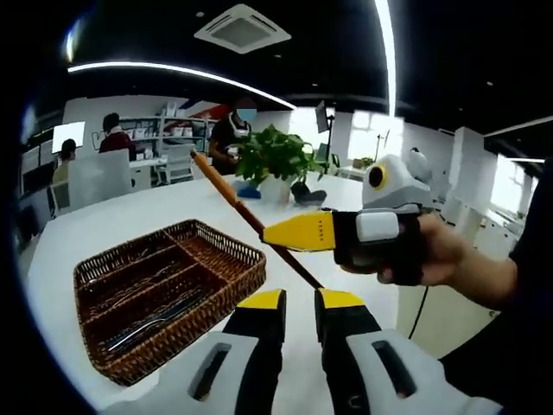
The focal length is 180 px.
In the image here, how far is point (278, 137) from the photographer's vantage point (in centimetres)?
65.5

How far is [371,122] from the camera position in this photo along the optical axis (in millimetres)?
4367

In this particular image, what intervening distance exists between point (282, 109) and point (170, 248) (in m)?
6.292

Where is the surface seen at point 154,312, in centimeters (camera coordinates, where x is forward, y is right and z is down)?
(18.5, -21.4, 15.2)

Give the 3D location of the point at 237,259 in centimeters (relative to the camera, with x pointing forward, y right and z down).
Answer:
(35.3, -11.7, 9.6)

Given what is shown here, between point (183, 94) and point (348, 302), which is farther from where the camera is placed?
point (183, 94)

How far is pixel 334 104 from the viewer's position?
4.433 meters

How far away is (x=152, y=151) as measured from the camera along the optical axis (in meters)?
3.508

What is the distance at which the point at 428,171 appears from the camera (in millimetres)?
158

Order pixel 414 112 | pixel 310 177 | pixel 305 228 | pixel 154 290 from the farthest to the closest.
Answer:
pixel 414 112
pixel 310 177
pixel 154 290
pixel 305 228

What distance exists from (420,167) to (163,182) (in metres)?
2.923

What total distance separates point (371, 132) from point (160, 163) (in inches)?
194.33

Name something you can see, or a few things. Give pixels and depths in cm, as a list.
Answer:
- wicker tray (221, 298): 21.8 cm

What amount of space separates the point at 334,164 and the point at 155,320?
3337 mm

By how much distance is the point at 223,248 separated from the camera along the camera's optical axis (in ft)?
1.224

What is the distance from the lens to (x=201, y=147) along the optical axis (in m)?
3.368

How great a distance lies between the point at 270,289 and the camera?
304mm

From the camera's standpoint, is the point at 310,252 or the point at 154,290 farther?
the point at 310,252
